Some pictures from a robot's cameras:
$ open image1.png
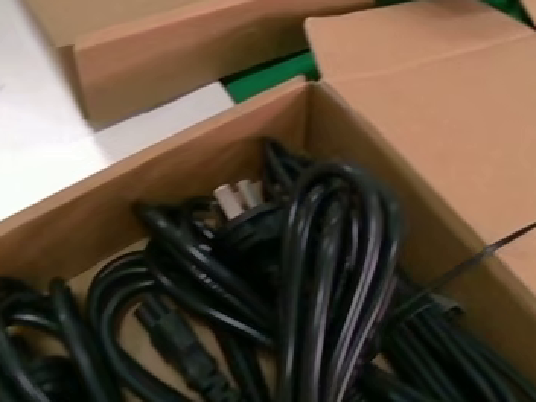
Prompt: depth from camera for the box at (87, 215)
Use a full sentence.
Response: By my estimate, the box at (87, 215) is 0.24 m from the camera.

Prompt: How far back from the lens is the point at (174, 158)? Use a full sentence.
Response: The point at (174, 158) lies at roughly 0.25 m from the camera.

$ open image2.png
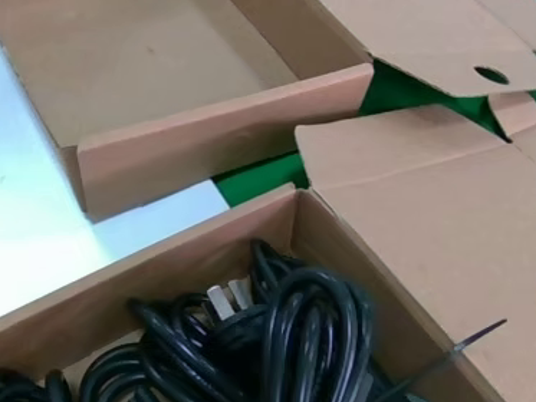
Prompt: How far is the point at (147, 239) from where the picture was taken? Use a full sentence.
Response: The point at (147, 239) lies at roughly 0.31 m from the camera.

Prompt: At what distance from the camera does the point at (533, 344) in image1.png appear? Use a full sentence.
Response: The depth of the point at (533, 344) in image1.png is 0.22 m.

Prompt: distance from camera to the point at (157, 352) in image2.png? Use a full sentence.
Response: The distance between the camera and the point at (157, 352) in image2.png comes out to 0.24 m.

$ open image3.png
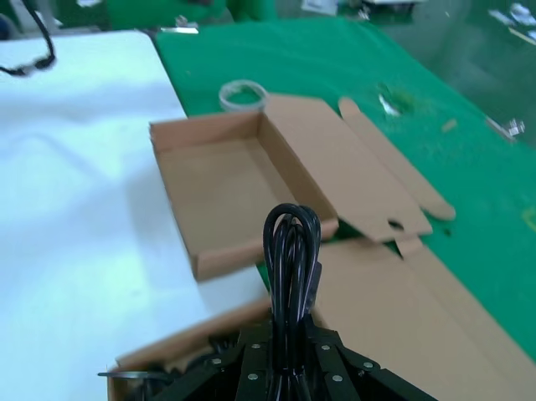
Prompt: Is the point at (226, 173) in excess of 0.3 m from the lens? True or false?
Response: True

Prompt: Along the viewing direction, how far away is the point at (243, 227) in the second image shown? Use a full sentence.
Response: The distance between the lens and the point at (243, 227) in the second image shown is 0.26 m.

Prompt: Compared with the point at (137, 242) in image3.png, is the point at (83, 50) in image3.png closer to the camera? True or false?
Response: False

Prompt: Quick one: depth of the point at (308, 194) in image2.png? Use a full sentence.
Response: The point at (308, 194) in image2.png lies at roughly 0.27 m from the camera.

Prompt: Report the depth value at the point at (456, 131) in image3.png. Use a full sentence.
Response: The scene depth at the point at (456, 131) in image3.png is 0.64 m.

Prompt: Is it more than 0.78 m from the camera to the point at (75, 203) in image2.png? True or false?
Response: False

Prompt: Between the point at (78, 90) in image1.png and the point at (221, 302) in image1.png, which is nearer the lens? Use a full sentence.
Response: Between the point at (221, 302) in image1.png and the point at (78, 90) in image1.png, the one more in the foreground is the point at (221, 302) in image1.png.

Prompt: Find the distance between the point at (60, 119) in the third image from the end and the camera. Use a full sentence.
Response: The scene depth at the point at (60, 119) in the third image from the end is 0.32 m.

